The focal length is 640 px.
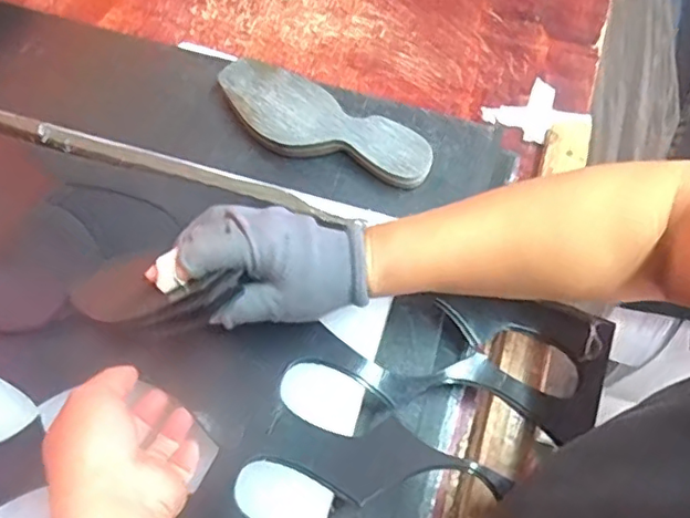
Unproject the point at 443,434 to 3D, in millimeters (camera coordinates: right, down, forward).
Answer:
(69, 122, 446)

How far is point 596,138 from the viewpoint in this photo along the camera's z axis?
134.0 cm

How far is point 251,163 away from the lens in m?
0.539

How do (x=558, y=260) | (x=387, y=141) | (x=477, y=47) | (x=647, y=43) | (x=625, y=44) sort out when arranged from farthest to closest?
(x=625, y=44)
(x=647, y=43)
(x=477, y=47)
(x=387, y=141)
(x=558, y=260)

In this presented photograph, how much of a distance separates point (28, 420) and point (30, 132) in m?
0.227

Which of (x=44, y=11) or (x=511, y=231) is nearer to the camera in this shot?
(x=511, y=231)

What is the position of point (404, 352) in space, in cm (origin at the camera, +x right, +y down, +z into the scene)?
(4.3, 6.8, 47.1)

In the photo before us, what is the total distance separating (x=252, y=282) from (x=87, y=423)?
12.9 cm

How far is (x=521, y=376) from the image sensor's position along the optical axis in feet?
1.439

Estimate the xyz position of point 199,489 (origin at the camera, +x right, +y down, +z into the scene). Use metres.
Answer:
(-0.086, 0.136, 0.378)

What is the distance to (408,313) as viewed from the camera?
19.05 inches

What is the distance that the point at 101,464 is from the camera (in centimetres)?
28.4

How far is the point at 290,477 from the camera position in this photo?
387 mm

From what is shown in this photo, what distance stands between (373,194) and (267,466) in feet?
0.777

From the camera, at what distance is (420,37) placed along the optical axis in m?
0.615

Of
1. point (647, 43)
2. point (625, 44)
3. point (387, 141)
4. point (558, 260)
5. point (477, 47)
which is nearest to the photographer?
point (558, 260)

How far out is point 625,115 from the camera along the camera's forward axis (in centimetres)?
121.7

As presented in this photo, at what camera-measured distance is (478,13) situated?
62.8 centimetres

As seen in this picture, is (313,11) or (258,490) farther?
(313,11)

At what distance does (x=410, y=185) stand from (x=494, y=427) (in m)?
0.200

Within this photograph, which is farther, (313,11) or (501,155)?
(313,11)

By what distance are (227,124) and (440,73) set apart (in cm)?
20.2

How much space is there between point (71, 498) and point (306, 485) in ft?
0.496
